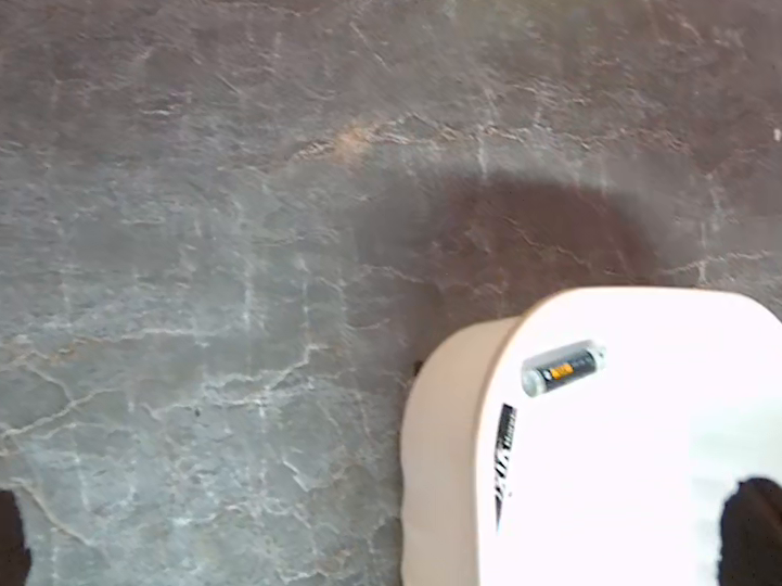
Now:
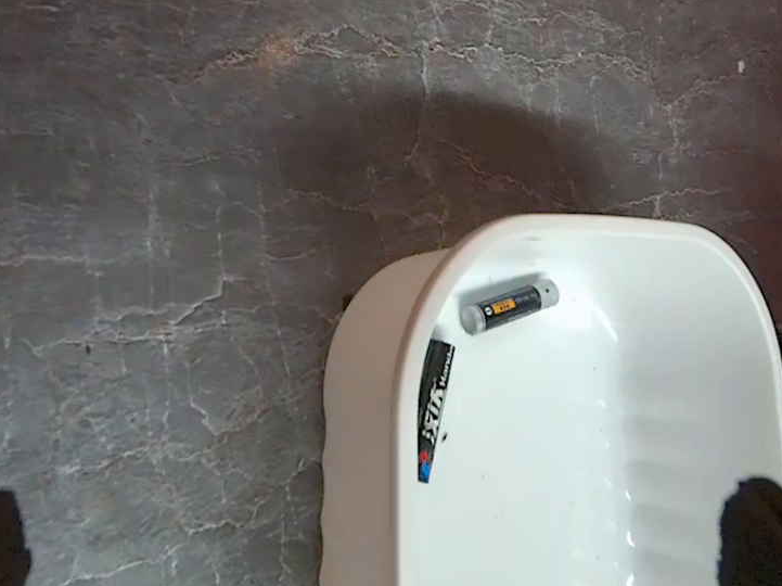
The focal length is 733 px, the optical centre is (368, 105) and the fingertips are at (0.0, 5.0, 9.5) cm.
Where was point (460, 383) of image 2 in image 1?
[524, 442]
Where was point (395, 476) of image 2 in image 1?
[473, 528]
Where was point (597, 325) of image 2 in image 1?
[651, 387]
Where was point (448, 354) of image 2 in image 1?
[511, 415]
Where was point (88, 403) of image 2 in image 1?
[198, 461]
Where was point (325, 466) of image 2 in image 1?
[404, 520]
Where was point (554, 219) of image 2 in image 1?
[608, 291]
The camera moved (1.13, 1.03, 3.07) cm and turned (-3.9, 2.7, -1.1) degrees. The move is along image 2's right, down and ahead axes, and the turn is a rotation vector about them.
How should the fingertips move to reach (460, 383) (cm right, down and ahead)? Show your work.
Match in image 1: (524, 442)
Lens distortion: small
With the camera's turn undone = (524, 442) rotated by (3.9, -2.7, 1.1) degrees = (479, 383)
Disparity in x = 479 - 460 = 19 px
Pixels from centre = 479 - 368 = 111 px
Depth = (focal length · move right - pixels from centre · move ahead) / disparity = (733 · 1.13 - 111 · 3.07) / 19 = (828.29 - 340.77) / 19 = 487.52 / 19 = 25.7 cm
Right of the camera ≈ 3.2 cm
Down from the camera ≈ 9.1 cm
Offset = (right, down, depth) - fingertips = (3.2, 9.1, 25.7) - (0.0, 5.0, 9.5) = (3.2, 4.1, 16.2) cm
Between the fingers? no
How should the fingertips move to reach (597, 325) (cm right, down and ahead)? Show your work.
Match in image 1: (651, 387)
Lens distortion: small
With the camera's turn undone = (651, 387) rotated by (3.9, -2.7, 1.1) degrees = (601, 332)
Disparity in y = 332 - 325 = 7 px, too small to triangulate
Estimated depth ≈ 30.0 cm
Right of the camera ≈ 9.4 cm
Down from the camera ≈ 8.4 cm
Offset = (right, down, depth) - fingertips = (9.4, 8.4, 30.0) - (0.0, 5.0, 9.5) = (9.4, 3.4, 20.5) cm
Between the fingers? no
